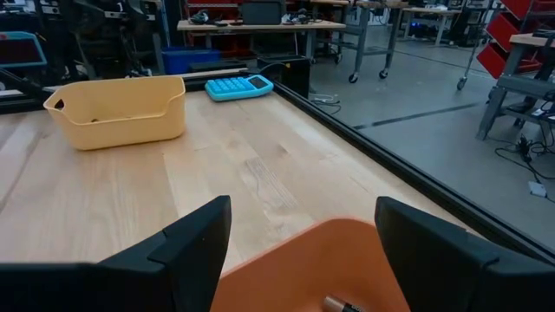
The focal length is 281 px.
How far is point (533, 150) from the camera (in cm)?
228.5
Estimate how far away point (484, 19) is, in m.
5.947
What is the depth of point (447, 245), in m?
0.066
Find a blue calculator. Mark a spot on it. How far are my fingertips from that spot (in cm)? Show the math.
Where the fingertips would meet: at (305, 205), depth ~ 10.9 cm
Blue calculator: at (238, 85), depth ~ 70.9 cm
Forward = object depth - fingertip depth = 70.9 - 10.9 = 60.0 cm
Right of the fingertips ~ -11.2 cm
Down from the fingertips ~ -20.2 cm
Straight-line distance = sqrt(forward**2 + right**2 + down**2) = sqrt(60.0**2 + (-11.2)**2 + (-20.2)**2) = 64.3 cm
